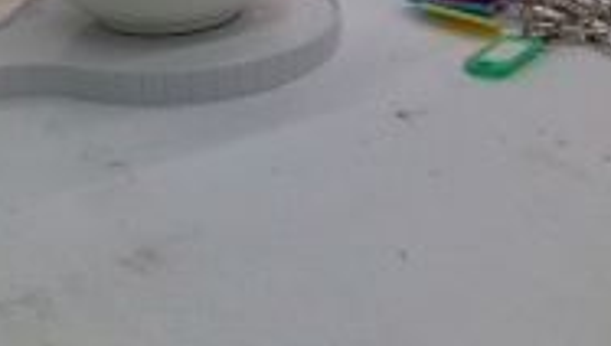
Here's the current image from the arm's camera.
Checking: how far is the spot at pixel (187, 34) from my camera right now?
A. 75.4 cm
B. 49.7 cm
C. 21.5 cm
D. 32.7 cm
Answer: D
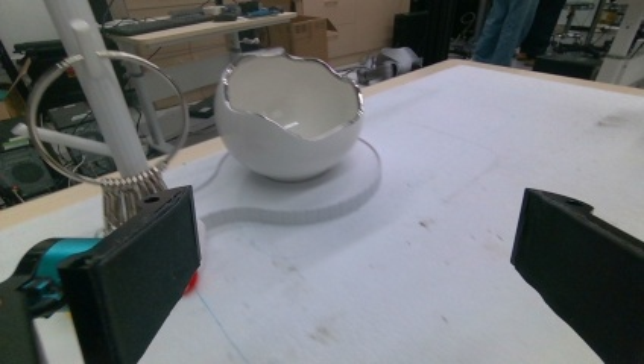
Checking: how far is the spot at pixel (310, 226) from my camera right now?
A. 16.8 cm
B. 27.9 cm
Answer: B
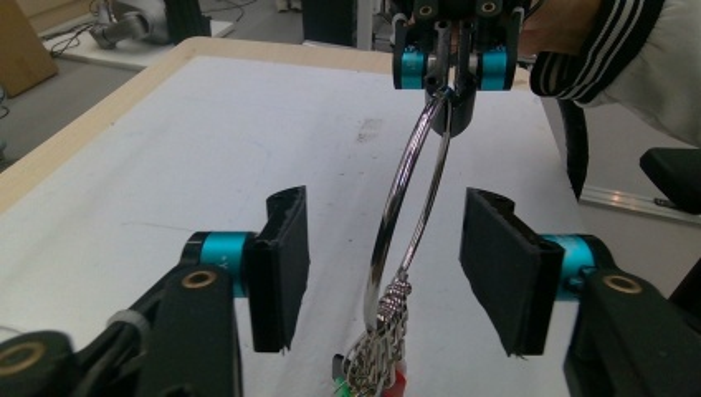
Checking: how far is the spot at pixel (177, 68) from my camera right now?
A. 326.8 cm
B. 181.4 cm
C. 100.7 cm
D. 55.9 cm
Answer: D
